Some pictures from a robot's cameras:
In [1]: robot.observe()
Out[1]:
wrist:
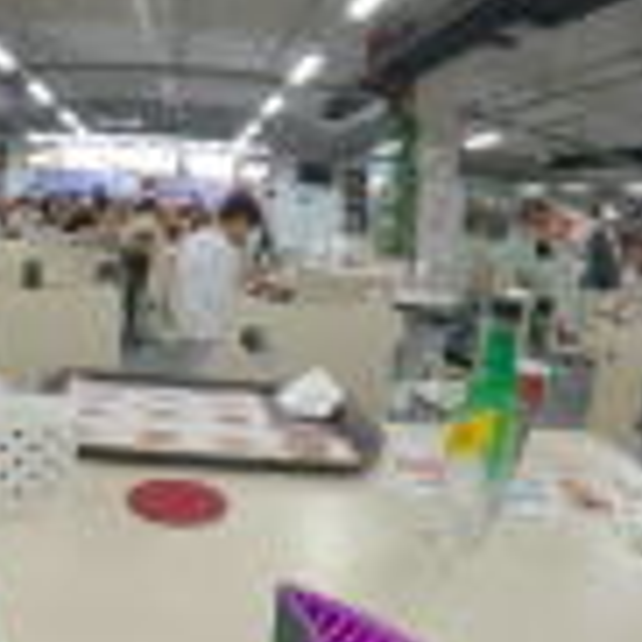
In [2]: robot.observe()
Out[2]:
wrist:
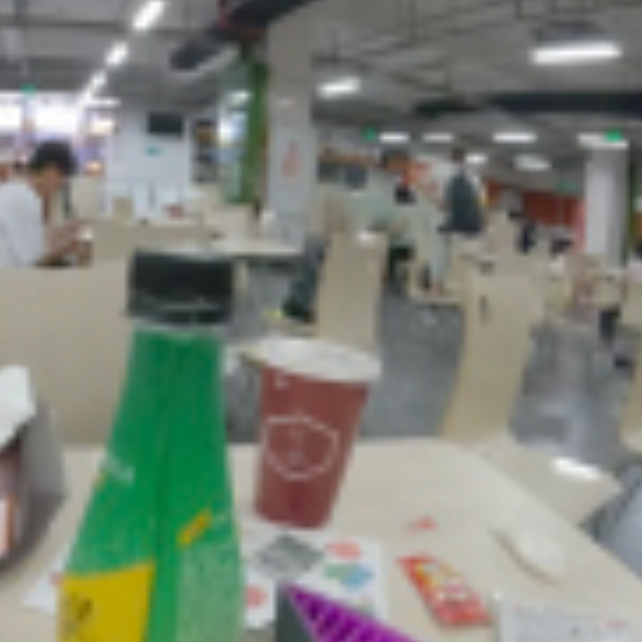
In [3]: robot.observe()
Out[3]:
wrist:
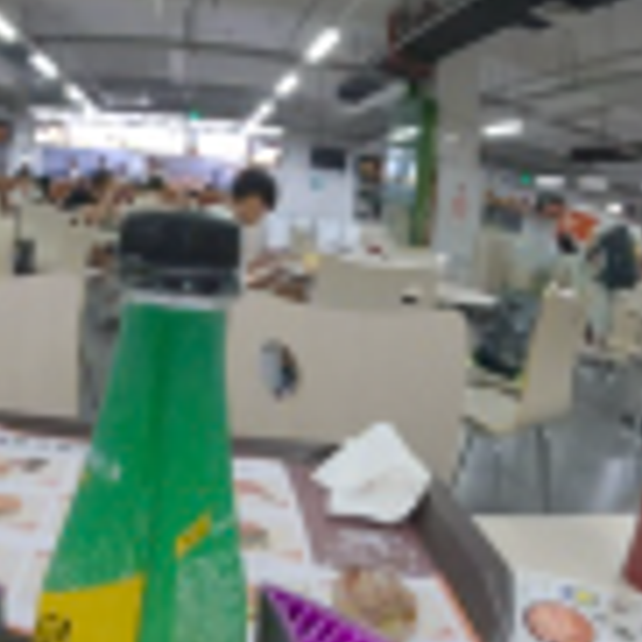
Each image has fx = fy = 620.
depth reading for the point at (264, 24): 6456 millimetres.
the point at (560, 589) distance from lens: 402 millimetres.
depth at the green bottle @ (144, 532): 116 millimetres.
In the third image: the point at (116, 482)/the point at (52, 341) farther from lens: The point at (52, 341).
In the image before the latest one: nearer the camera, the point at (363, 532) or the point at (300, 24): The point at (363, 532).
